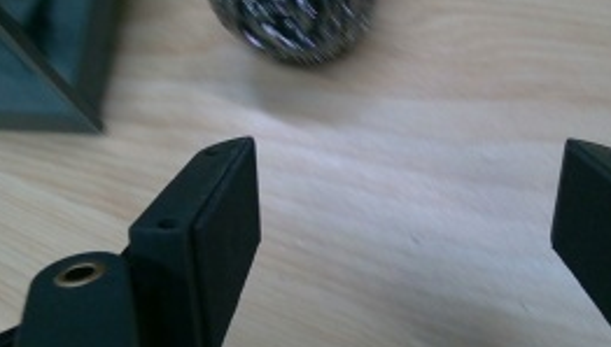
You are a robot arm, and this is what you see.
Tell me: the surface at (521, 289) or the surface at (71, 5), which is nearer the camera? the surface at (521, 289)
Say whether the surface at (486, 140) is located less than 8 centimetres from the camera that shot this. no
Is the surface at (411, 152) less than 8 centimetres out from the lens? no
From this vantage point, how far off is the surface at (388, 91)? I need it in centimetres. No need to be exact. 17 centimetres
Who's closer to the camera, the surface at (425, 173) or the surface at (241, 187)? the surface at (241, 187)
